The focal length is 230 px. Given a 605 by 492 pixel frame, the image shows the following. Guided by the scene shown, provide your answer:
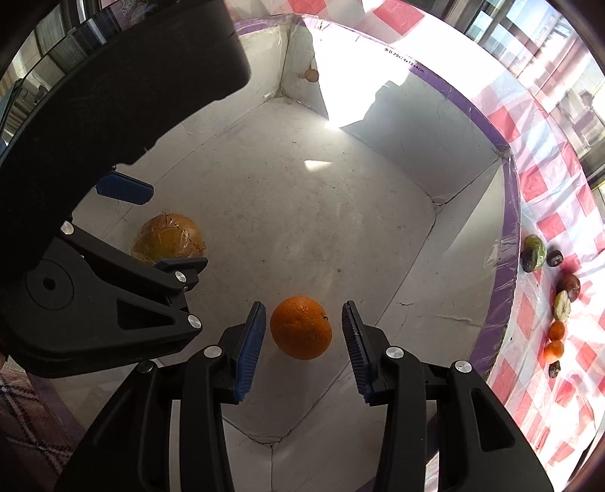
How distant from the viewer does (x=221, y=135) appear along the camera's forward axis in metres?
0.217

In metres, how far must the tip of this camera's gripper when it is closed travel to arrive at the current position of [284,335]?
0.019

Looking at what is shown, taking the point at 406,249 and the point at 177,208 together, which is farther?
the point at 406,249

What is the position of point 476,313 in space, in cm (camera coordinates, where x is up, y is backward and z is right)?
(-3.2, -9.2, 8.8)

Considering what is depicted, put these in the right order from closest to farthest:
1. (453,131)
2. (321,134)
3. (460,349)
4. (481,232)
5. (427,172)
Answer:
(460,349), (481,232), (453,131), (427,172), (321,134)

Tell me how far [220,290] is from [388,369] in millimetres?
139

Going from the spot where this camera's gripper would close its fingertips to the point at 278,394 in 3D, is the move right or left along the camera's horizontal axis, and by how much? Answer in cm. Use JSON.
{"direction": "left", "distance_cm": 2.0}

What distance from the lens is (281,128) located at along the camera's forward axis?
231 millimetres

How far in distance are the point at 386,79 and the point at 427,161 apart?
0.093 m

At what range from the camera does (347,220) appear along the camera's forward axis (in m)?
0.207

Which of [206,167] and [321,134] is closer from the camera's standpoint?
[206,167]

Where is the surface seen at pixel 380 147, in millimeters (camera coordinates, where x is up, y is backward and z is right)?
(116, -232, 86)

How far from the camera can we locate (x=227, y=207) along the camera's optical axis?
0.634 ft

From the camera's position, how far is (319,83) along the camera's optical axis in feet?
0.694

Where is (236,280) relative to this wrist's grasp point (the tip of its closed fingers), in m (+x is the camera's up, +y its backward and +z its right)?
(0.014, -0.046, -0.053)

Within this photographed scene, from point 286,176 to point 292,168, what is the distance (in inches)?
0.46

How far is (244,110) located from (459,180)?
24.2 cm

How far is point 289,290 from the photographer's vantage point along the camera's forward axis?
0.589 ft

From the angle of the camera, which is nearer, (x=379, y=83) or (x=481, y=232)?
(x=481, y=232)

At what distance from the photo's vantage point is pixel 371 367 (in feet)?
0.229

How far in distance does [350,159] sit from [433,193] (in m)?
0.101

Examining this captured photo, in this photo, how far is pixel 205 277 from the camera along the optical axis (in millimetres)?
172

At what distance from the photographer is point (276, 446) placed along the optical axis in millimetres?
134

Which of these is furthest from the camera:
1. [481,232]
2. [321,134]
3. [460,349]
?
[321,134]

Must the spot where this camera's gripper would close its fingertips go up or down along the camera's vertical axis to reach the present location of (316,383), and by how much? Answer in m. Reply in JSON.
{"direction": "down", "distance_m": 0.065}

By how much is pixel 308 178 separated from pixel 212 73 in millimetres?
178

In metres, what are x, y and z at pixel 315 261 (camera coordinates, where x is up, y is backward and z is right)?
(-0.008, -0.190, 0.010)
